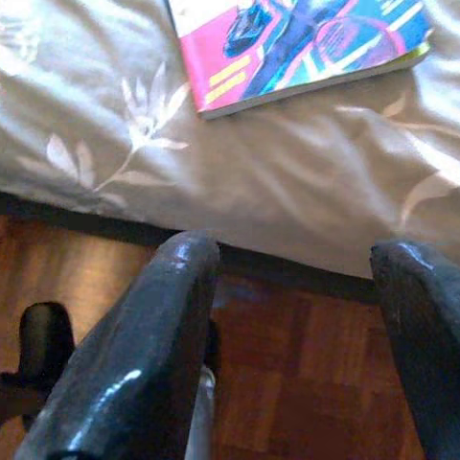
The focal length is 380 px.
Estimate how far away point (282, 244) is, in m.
0.30
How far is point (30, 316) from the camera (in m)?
0.64
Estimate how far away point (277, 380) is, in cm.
65.1
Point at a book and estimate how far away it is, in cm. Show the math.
Location: (297, 47)
Opposite edges: (184, 59), (420, 59)
Size in pixels = 420 - 184 = 236 px
True size ≈ 14.6 cm
Depth = focal length × true size / size in pixels = 380 × 14.6 / 236 = 23.5 cm
